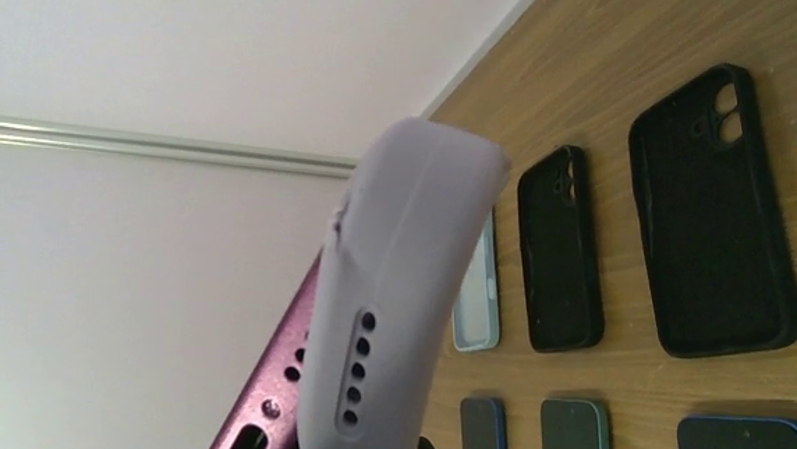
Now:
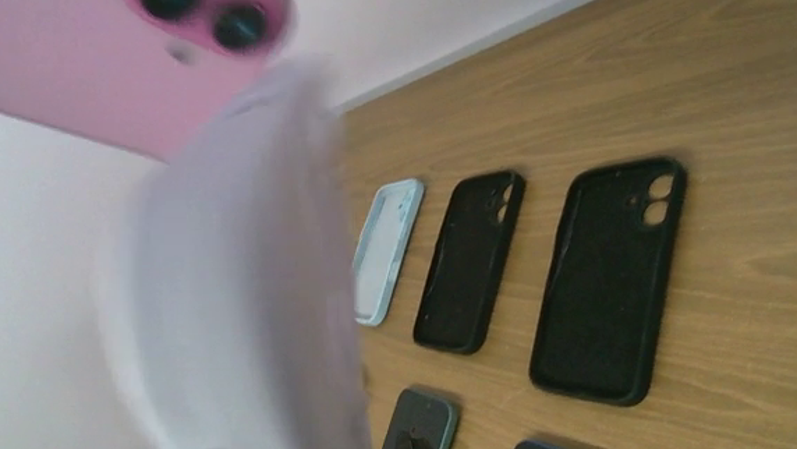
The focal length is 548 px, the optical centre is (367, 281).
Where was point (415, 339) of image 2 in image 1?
[535, 347]
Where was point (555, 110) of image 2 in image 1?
[586, 69]
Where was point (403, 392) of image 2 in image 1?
[543, 404]
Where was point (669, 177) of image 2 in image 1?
[730, 85]
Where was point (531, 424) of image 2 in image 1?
[686, 397]
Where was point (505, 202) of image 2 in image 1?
[571, 180]
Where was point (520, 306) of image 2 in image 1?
[627, 277]
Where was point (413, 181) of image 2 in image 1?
hidden
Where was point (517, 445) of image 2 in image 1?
[679, 425]
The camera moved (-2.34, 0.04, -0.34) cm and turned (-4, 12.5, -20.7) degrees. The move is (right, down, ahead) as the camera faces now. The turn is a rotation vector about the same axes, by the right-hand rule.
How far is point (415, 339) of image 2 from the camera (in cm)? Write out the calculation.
Match in image 1: (535, 347)
Lens distortion: small
With the camera's turn undone = (535, 347) rotated by (4, -12.5, 20.7) degrees = (387, 339)
Disparity in x = 387 − 415 = -28 px
Pixels from centre = 387 − 367 = 20 px
Depth = (focal length × move right − pixels from centre × move ahead) ÷ disparity = (548 × (-2.34) − 20 × (-0.34)) ÷ (-28) = (-1282.32 − (-6.8)) ÷ (-28) = -1275.52 ÷ (-28) = 45.6 cm
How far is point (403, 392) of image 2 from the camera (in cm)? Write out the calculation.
Match in image 1: (543, 404)
Lens distortion: small
With the camera's turn undone = (543, 404) rotated by (4, -12.5, 20.7) degrees = (374, 392)
Disparity in x = 374 − 403 = -29 px
Pixels from centre = 374 − 367 = 7 px
Depth = (focal length × move right − pixels from centre × move ahead) ÷ disparity = (548 × (-2.34) − 7 × (-0.34)) ÷ (-29) = (-1282.32 − (-2.38)) ÷ (-29) = -1279.94 ÷ (-29) = 44.1 cm
